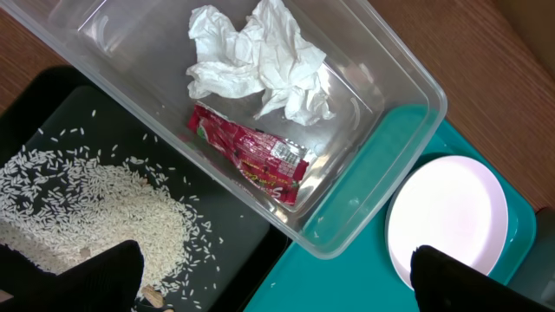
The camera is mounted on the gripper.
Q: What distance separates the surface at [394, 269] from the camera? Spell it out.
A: Three hundred sixty-eight millimetres.
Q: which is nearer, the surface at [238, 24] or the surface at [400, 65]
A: The surface at [400, 65].
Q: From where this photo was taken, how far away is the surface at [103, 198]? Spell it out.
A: Two hundred eighty-four millimetres.
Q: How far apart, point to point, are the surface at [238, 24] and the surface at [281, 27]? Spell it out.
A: Sixty millimetres.
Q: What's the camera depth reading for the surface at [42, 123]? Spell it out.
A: Two hundred sixty-nine millimetres.
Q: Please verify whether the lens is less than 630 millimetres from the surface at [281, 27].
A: Yes.
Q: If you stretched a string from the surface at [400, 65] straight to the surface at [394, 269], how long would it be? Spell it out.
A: Two hundred sixty-two millimetres.
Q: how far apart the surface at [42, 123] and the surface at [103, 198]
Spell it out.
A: Ninety-two millimetres.
